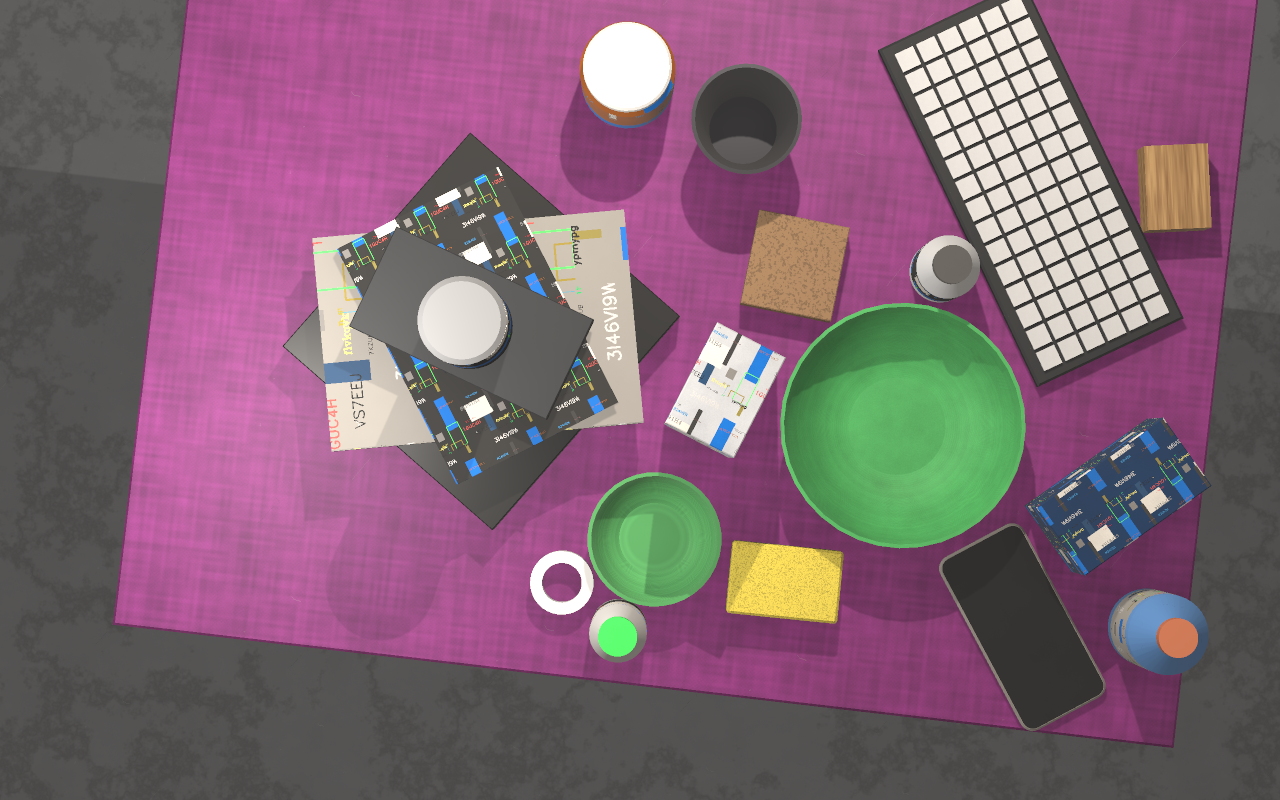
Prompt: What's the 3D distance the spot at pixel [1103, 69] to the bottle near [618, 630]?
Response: 61cm

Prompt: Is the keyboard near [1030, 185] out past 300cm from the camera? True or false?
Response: false

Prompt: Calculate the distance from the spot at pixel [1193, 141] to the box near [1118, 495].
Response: 31cm

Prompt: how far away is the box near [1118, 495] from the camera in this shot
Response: 249cm

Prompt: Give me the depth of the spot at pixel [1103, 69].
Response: 258cm

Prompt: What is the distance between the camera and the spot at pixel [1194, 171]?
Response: 254cm

